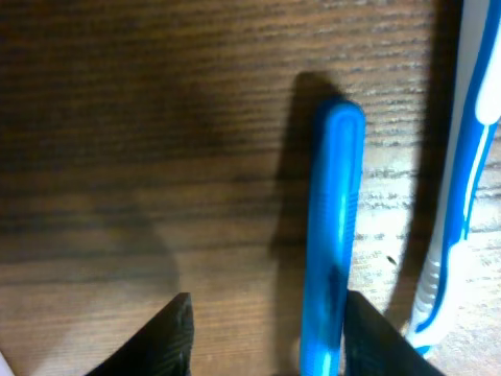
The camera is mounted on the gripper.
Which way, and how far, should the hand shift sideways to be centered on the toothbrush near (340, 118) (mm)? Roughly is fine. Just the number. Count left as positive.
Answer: -18
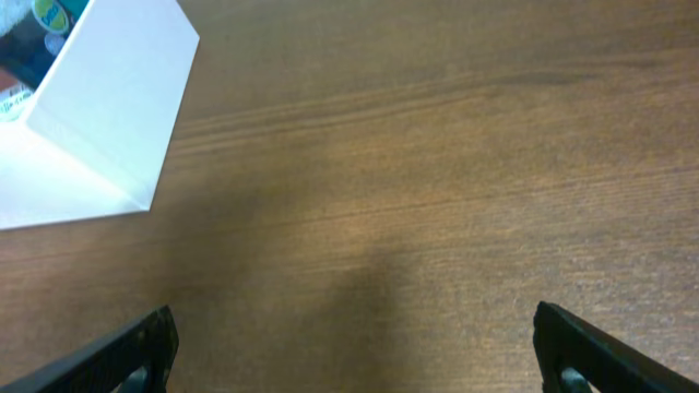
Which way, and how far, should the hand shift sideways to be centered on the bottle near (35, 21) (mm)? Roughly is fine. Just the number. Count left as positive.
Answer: 200
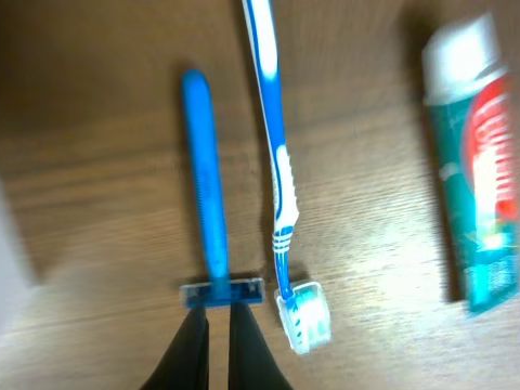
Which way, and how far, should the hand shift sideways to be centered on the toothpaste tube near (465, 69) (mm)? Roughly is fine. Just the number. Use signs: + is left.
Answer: -97
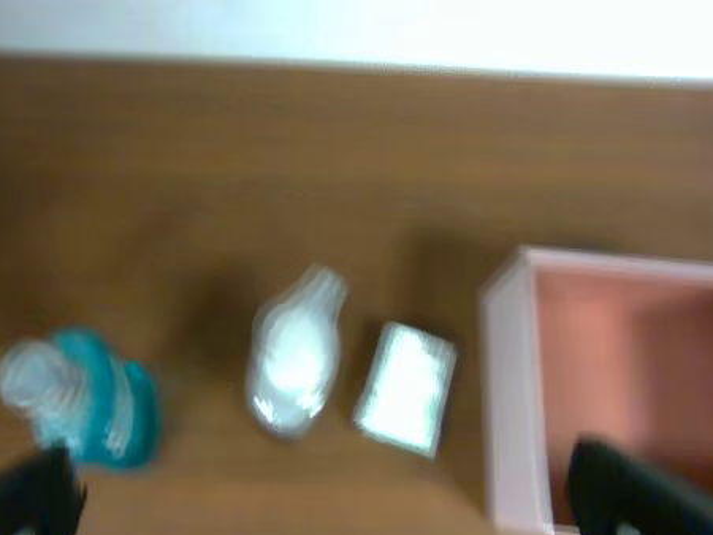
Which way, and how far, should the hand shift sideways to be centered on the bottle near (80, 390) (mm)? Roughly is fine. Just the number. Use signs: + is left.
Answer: 140
